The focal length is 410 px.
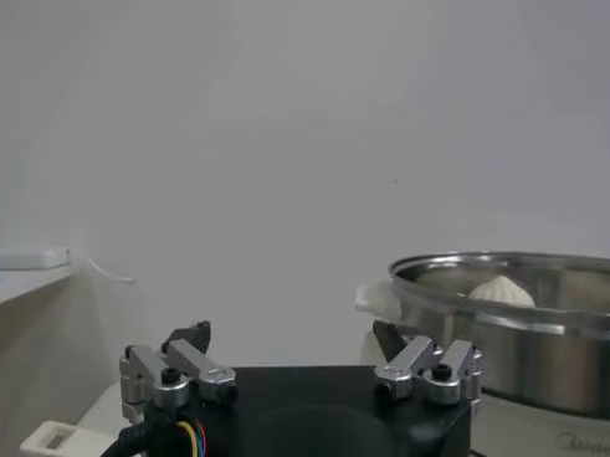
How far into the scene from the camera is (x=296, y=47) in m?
0.640

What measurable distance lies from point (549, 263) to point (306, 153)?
0.364 meters

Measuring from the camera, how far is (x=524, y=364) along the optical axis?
0.996 ft

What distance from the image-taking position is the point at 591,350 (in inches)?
11.30

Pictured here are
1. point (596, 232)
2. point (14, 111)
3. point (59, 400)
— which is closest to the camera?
point (14, 111)

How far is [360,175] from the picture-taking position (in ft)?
2.192

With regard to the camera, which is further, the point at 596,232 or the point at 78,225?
the point at 596,232

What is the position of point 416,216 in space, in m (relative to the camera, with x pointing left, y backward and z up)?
(-0.180, -0.683, 0.019)

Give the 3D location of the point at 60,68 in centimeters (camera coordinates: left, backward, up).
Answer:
(38.3, -61.1, 25.0)

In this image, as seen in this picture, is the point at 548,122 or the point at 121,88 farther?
the point at 548,122

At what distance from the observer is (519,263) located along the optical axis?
0.543m

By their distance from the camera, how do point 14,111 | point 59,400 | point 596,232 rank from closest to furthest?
point 14,111, point 59,400, point 596,232

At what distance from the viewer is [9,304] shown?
634mm

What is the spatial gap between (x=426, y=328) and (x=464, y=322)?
37 mm

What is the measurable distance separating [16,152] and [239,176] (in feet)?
1.177

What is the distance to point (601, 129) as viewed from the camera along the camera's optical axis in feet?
2.272

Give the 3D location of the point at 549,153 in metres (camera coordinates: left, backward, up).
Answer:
(-0.389, -0.690, 0.120)

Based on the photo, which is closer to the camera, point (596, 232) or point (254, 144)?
point (254, 144)

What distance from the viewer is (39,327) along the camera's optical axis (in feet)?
2.111

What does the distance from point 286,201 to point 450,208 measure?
26.6 centimetres

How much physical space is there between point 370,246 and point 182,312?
330 mm

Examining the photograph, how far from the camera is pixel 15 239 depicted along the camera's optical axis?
24.61 inches

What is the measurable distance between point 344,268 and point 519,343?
0.388 m
